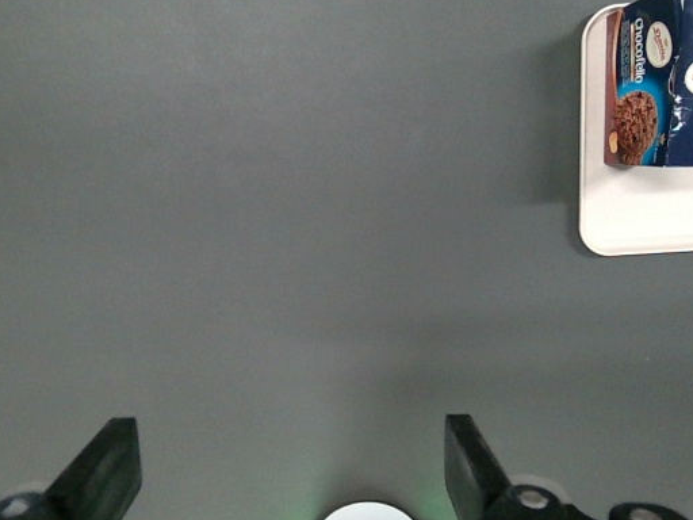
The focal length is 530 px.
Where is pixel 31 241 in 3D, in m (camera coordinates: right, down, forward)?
(-0.365, -0.021, 0.591)

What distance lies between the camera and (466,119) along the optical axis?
0.568 meters

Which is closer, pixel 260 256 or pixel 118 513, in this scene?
pixel 118 513

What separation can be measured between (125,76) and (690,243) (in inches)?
25.61

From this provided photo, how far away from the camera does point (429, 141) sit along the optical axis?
573 mm

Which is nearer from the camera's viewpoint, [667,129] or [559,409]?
[667,129]

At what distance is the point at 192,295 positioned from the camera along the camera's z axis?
616 millimetres

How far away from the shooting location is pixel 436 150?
1.891ft

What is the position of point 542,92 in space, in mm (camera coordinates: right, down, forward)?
(208, -178, 562)

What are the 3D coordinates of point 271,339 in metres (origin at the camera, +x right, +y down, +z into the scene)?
(-0.091, 0.095, 0.633)

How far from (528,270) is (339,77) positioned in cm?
30.5

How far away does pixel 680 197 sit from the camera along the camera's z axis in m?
0.587

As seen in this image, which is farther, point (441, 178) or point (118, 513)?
point (441, 178)

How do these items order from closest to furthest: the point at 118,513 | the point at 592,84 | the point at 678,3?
1. the point at 118,513
2. the point at 678,3
3. the point at 592,84

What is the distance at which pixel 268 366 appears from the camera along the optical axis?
2.109 feet

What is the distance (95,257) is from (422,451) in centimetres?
46.8

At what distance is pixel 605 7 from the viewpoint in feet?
1.739

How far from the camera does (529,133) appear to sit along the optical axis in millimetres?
573

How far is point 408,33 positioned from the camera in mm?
543

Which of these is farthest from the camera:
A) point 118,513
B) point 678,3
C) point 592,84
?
point 592,84

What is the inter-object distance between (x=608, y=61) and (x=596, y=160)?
101 millimetres

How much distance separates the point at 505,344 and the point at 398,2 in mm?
404

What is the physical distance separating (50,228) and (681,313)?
2.433 ft
